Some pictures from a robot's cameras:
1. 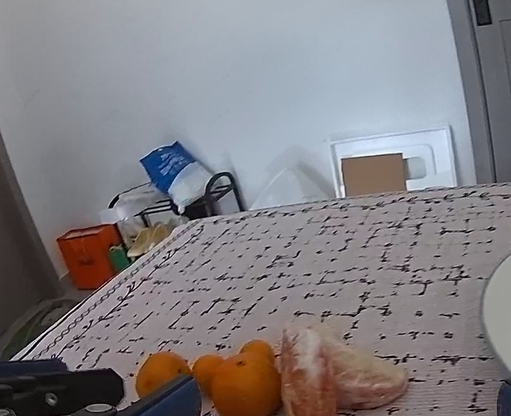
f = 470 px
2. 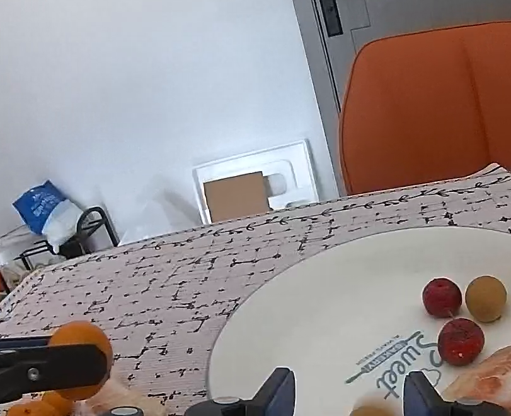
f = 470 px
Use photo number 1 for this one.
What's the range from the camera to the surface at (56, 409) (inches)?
Seen from the camera, the surface at (56, 409) lies at a depth of 7.0 inches.
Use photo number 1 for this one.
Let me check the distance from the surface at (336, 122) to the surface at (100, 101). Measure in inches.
The straight-line distance between the surface at (336, 122) and the surface at (100, 101) is 48.5 inches.
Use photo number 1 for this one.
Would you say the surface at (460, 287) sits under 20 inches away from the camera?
Yes.
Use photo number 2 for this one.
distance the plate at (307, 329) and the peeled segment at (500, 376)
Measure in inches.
The direct distance between the plate at (307, 329) and the peeled segment at (500, 376) works out to 5.1 inches.
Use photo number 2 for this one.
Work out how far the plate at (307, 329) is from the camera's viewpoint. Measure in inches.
By my estimate, the plate at (307, 329) is 11.2 inches from the camera.
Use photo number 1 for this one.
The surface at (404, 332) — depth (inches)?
The camera is separated from the surface at (404, 332) by 10.9 inches.
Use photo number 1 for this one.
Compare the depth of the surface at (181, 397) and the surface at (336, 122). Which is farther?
Between the surface at (181, 397) and the surface at (336, 122), the object deeper in the scene is the surface at (336, 122).
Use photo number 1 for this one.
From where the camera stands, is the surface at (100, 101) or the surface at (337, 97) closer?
Measured from the camera, the closer of the surface at (100, 101) and the surface at (337, 97) is the surface at (337, 97).
